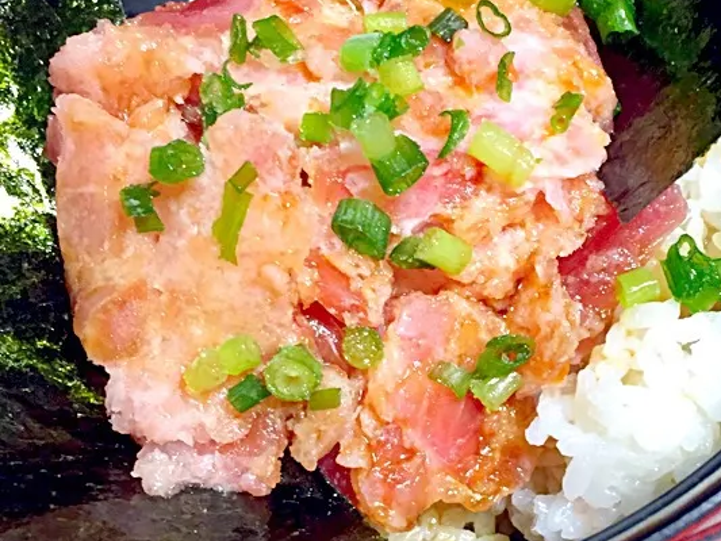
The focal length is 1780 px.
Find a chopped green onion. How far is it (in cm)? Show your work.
Location: (234, 211)
Endpoints: (222, 259), (246, 161)
Size in the image = √((246 − 222)² + (259 − 161)²) = 101 px
Actual size ≈ 1.4 cm
Depth = focal length × actual size ÷ size in the image = 1780 × 1.4 ÷ 101 = 24.7 cm
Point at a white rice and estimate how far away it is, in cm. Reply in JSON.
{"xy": [626, 390], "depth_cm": 25.5}
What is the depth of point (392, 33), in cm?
24.9
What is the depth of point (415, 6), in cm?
25.3
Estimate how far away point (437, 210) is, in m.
0.246
